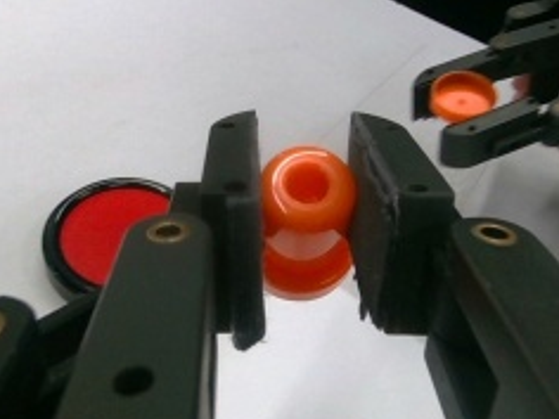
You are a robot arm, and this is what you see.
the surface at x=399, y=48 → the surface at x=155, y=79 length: 21.4 cm.
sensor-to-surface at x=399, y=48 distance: 42.6 cm.
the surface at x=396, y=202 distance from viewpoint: 8.1 cm.
